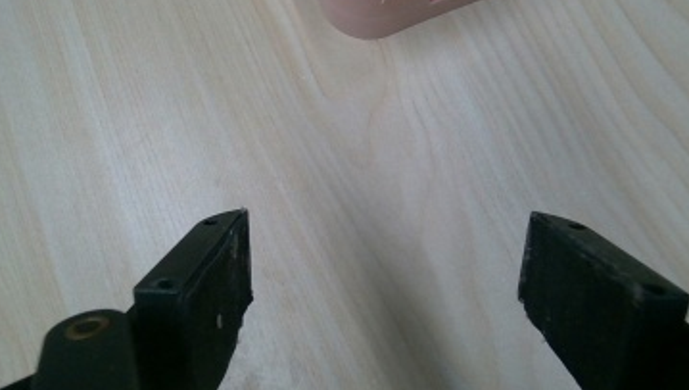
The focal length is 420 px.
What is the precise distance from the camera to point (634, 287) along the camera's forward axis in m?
0.064

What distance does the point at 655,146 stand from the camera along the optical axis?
0.157 metres

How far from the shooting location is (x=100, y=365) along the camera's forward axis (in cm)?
5.6

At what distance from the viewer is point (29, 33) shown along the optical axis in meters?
0.180

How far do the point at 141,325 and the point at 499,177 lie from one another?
133 millimetres

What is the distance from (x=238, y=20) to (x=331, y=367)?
14.4 centimetres

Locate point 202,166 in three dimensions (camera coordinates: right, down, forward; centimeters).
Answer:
(-5.6, -1.1, 16.6)

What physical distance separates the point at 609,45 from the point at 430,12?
0.237 ft

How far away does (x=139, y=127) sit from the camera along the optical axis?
0.170m

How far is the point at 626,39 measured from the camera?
165mm

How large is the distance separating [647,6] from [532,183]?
0.088 meters

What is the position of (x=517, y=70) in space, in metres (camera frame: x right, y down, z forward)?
(0.068, -0.049, 0.165)

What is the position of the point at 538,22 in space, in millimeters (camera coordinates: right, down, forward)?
(78, -69, 169)

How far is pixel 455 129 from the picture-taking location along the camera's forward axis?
0.533ft

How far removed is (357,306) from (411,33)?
0.110m

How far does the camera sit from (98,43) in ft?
0.582

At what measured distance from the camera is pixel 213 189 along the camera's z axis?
164mm

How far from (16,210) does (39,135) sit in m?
0.032
